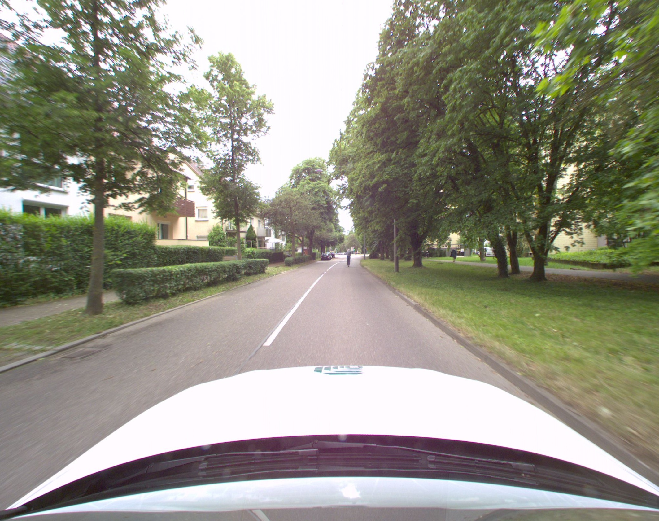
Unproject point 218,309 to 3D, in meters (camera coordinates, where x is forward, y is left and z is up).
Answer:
(8.28, 3.02, -1.32)

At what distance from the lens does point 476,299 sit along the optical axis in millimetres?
8412

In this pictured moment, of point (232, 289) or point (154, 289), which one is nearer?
point (154, 289)

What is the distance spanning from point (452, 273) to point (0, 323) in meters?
19.7

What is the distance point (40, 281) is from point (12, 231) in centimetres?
162

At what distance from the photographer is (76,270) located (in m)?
9.98

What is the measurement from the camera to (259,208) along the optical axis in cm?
1768

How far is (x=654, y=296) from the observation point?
861 cm

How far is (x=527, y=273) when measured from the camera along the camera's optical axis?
1685 cm

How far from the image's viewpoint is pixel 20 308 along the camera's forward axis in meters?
7.82

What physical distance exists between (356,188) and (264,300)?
296 inches

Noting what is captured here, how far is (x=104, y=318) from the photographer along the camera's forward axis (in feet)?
21.7

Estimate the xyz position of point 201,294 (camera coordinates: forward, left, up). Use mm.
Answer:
(10499, 4411, -1154)

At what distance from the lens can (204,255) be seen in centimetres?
1914

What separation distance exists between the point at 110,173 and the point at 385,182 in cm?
923

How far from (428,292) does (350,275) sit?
993 centimetres

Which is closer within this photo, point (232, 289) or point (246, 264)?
point (232, 289)

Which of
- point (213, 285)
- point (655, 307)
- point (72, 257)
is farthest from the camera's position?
point (213, 285)

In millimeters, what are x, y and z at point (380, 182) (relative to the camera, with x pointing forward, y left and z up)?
(12988, -2219, 3351)

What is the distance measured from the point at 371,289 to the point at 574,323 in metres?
7.11

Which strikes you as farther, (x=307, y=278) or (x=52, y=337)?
(x=307, y=278)

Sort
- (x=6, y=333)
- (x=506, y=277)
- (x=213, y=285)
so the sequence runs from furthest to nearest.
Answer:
(x=506, y=277)
(x=213, y=285)
(x=6, y=333)

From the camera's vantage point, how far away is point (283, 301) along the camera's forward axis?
947 centimetres
